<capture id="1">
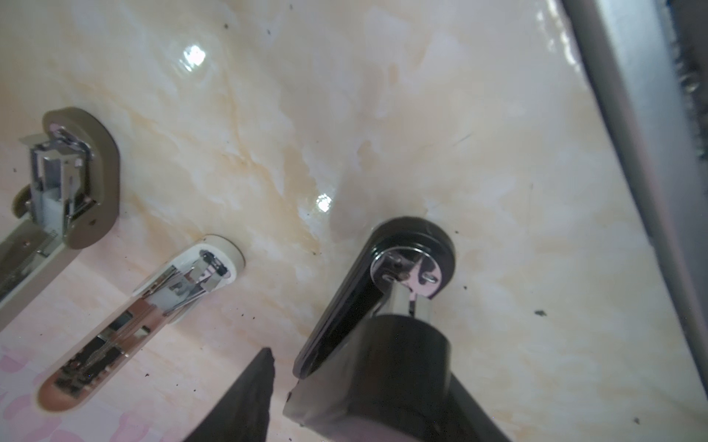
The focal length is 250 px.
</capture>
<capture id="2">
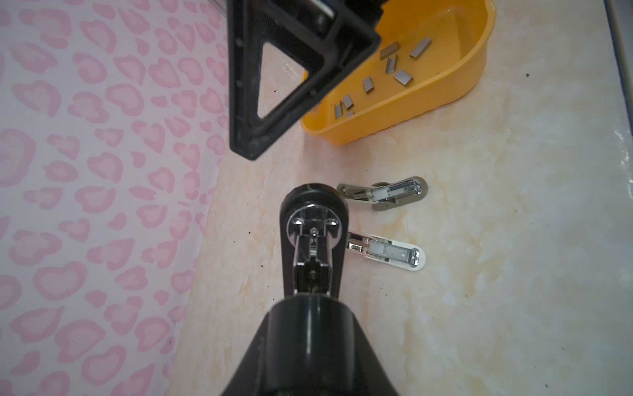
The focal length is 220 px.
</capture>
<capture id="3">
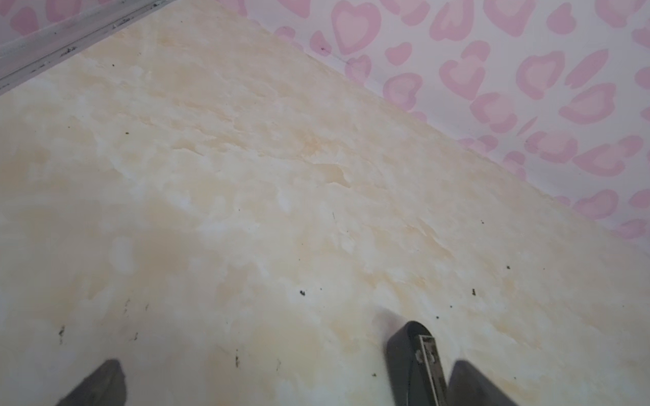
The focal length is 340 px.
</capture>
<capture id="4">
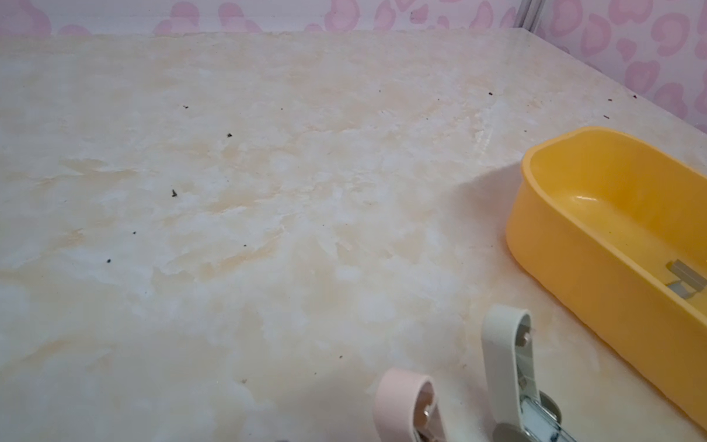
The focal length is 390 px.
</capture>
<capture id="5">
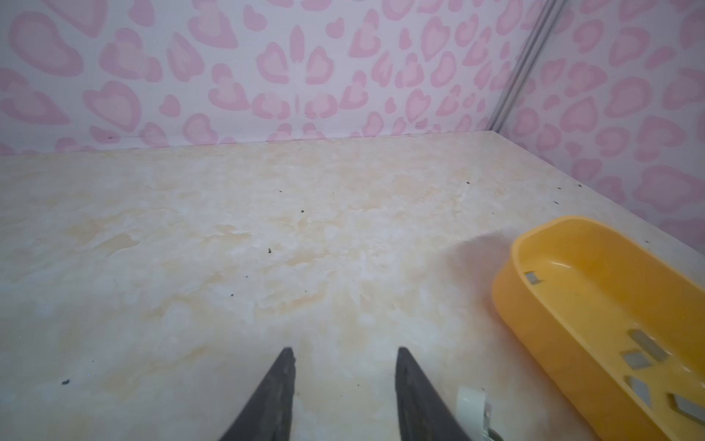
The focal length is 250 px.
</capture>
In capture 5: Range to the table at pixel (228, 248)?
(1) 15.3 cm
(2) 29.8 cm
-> 2
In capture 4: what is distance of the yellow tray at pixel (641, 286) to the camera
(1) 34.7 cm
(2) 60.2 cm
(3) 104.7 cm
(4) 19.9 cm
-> 4
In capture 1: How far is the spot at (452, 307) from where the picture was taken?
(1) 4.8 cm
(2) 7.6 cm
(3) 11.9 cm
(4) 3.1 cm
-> 3
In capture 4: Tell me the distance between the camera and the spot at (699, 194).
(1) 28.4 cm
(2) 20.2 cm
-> 1
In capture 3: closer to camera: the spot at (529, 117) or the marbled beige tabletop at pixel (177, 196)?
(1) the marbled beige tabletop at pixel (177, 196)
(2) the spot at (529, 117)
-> 1
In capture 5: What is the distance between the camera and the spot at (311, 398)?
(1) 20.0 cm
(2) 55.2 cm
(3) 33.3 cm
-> 1
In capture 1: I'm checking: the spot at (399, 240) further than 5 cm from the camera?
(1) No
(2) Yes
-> 2
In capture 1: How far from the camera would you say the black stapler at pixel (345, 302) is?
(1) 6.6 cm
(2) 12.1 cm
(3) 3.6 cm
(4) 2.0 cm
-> 2
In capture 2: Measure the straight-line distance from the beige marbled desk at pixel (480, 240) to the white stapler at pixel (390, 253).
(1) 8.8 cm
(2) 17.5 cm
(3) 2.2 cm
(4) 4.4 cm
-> 1
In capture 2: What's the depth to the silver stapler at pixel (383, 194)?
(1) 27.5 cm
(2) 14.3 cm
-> 1
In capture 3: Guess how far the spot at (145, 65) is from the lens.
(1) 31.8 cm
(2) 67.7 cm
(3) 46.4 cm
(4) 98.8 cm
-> 1
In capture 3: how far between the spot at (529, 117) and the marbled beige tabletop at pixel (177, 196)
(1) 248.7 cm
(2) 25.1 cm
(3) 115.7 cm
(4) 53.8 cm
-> 4
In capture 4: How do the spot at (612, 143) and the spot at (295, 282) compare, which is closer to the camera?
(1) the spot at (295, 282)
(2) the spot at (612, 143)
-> 1
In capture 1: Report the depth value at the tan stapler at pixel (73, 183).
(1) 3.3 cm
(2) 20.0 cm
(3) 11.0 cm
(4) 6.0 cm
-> 3
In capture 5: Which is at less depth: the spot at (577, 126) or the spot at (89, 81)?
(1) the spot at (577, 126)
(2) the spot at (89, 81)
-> 2
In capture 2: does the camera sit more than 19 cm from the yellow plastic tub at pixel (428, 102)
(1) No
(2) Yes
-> 2
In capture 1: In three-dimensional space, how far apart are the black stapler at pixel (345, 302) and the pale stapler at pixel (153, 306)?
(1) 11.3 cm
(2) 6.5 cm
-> 1
